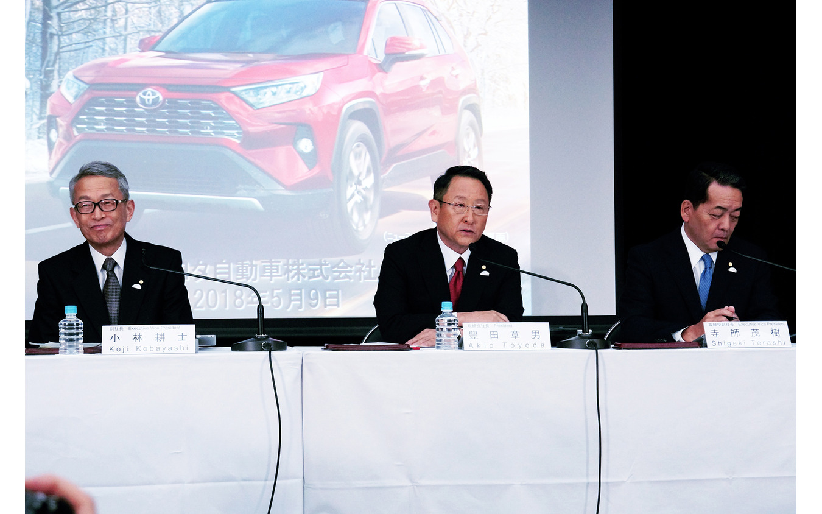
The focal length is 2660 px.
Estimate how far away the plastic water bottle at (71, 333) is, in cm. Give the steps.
Endpoints: (70, 305), (71, 354)
Physical size ≈ 14.1 cm
Size in pixels = √((71 - 70)² + (354 - 305)²) = 49 px
Depth = focal length × physical size / size in pixels = 2660 × 14.1 / 49 = 765.4 cm
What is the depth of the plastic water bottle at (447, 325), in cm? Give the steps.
Endpoints: (448, 301), (446, 349)
Physical size ≈ 14.0 cm
Size in pixels = √((448 - 446)² + (349 - 301)²) = 48 px
Depth = focal length × physical size / size in pixels = 2660 × 14.0 / 48 = 775.8 cm
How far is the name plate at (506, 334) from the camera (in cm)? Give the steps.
Endpoints: (462, 336), (550, 336)
Physical size ≈ 25.2 cm
Size in pixels = 550 - 462 = 88 px
Depth = focal length × physical size / size in pixels = 2660 × 25.2 / 88 = 761.7 cm
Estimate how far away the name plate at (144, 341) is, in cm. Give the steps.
Endpoints: (101, 342), (197, 341)
Physical size ≈ 27.4 cm
Size in pixels = √((197 - 101)² + (342 - 341)²) = 96 px
Depth = focal length × physical size / size in pixels = 2660 × 27.4 / 96 = 759.2 cm
